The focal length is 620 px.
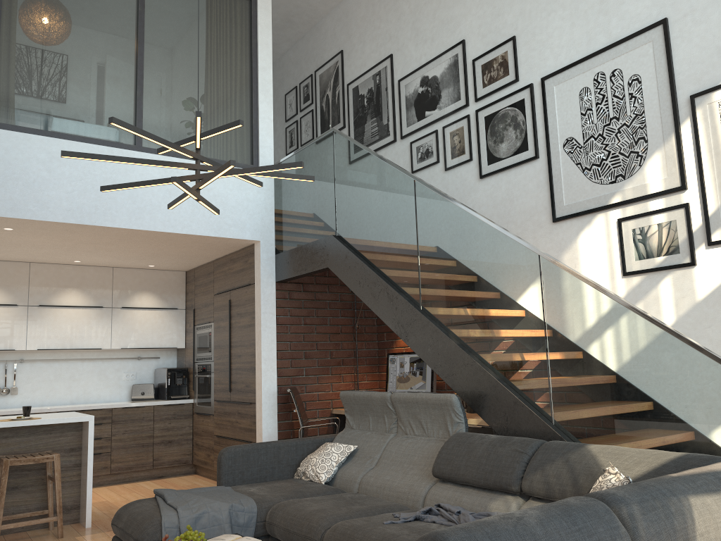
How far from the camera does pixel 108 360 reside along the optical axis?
738cm

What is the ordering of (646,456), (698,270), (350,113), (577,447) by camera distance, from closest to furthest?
(646,456), (577,447), (698,270), (350,113)

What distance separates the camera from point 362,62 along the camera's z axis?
7215 millimetres

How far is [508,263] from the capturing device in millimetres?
3719

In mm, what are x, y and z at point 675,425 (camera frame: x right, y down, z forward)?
(1435, 704, 2844)

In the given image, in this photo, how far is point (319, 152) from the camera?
562 cm

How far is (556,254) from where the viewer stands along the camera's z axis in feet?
15.9

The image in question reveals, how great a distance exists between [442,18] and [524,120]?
1643 millimetres

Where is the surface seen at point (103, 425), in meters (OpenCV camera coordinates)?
(-2.76, 1.66, 6.70)

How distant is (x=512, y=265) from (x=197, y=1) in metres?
4.32

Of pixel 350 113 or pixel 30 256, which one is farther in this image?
pixel 350 113

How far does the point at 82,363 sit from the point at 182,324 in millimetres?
1196

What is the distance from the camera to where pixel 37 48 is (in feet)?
17.0

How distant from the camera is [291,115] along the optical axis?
8564 mm

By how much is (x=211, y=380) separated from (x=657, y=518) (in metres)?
5.62

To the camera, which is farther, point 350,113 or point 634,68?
point 350,113

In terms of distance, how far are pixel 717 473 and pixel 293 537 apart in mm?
2061

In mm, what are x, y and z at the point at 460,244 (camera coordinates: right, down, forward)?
(652, -172, 4057)

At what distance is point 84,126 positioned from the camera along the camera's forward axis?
5306 millimetres

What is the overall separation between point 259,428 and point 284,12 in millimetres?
5148

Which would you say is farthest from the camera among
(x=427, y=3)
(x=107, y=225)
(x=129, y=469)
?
(x=129, y=469)

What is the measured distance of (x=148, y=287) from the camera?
744cm

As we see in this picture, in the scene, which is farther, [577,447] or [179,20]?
[179,20]
